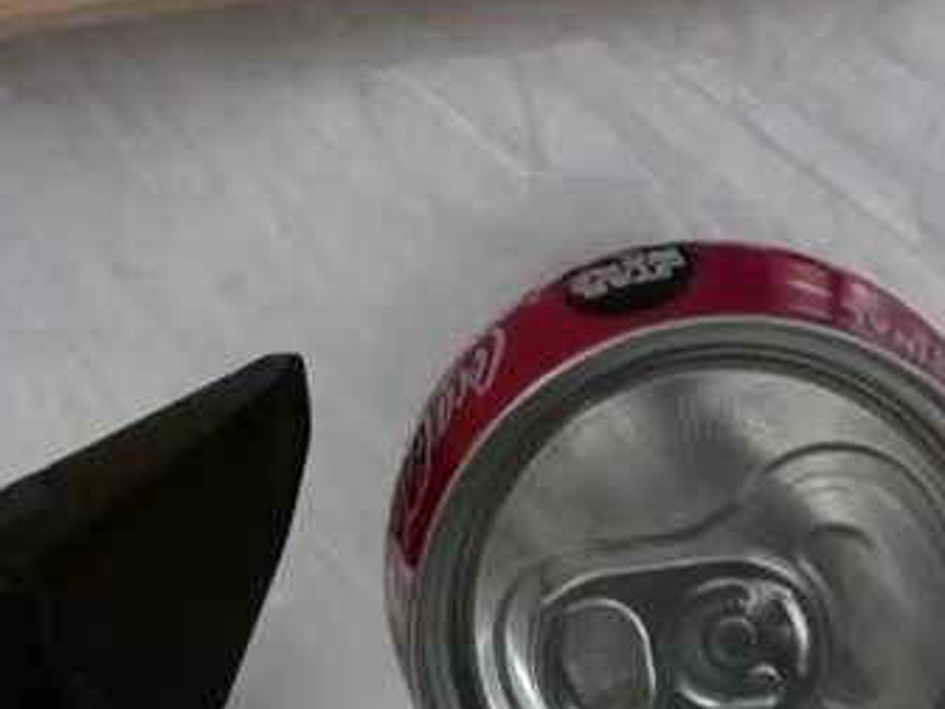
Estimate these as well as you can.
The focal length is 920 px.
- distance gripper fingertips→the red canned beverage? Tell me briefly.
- 1.3 inches.
